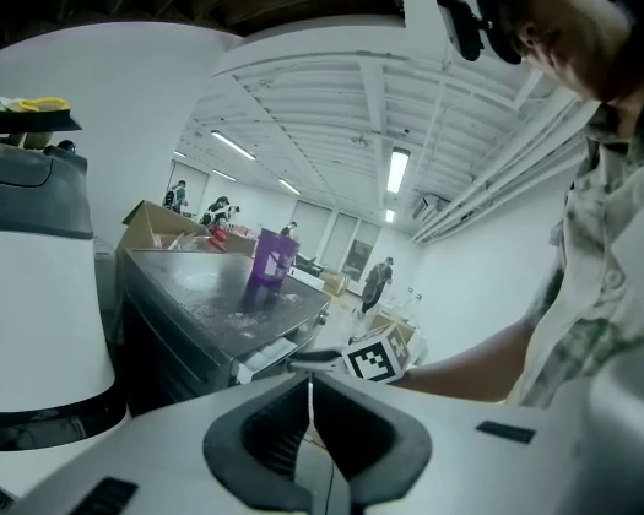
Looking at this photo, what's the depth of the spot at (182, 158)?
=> Around 436.1 cm.
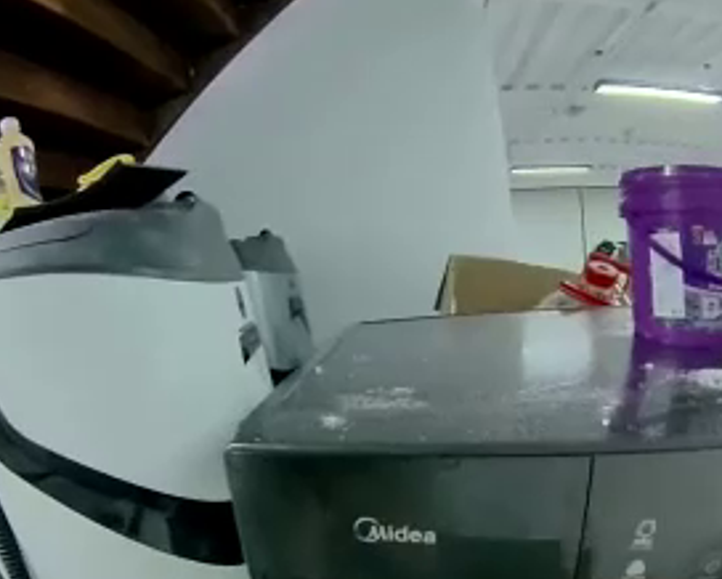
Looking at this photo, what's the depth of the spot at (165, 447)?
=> Around 41.3 cm.
